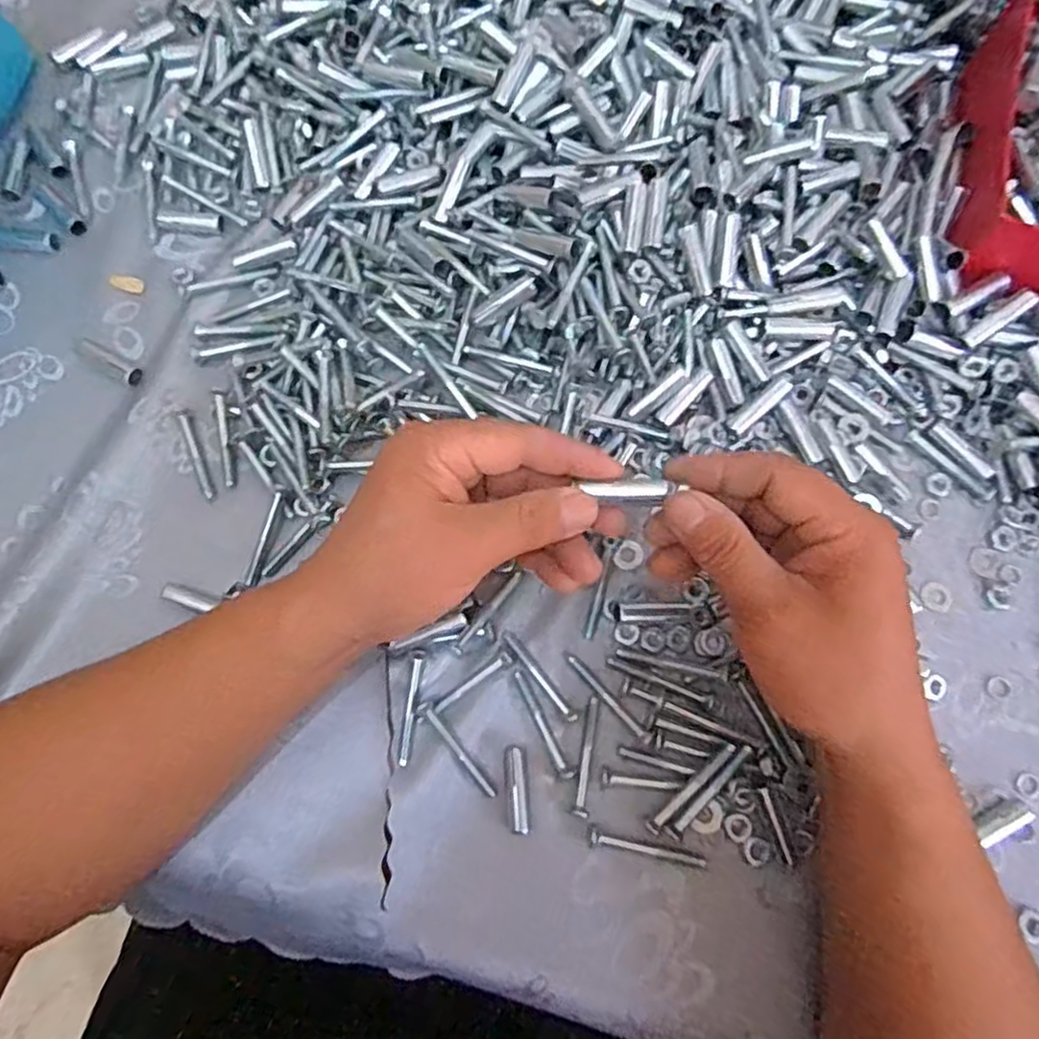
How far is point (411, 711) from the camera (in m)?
0.348
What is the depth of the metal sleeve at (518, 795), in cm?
33.9
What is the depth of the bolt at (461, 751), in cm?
34.3
